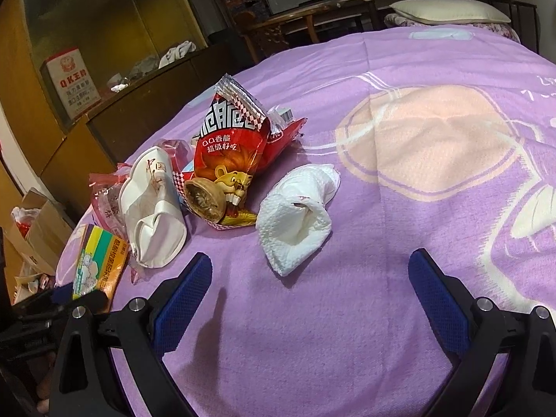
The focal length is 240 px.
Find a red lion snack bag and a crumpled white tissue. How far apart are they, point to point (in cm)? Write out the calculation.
Red lion snack bag: at (227, 155), depth: about 14.7 cm
Crumpled white tissue: at (297, 210), depth: about 11.9 cm
Gap in the image plane: about 5.6 cm
Depth gap = 14.7 - 11.9 = 2.8 cm
Straight-line distance = sqrt(gap in the image plane^2 + depth gap^2) = sqrt(5.6^2 + 2.8^2) = 6.3 cm
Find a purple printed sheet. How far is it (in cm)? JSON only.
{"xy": [445, 178], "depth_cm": 12.5}
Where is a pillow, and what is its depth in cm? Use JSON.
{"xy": [445, 11], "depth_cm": 85.7}
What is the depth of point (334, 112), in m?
0.227
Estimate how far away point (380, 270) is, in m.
0.102
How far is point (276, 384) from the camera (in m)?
0.075
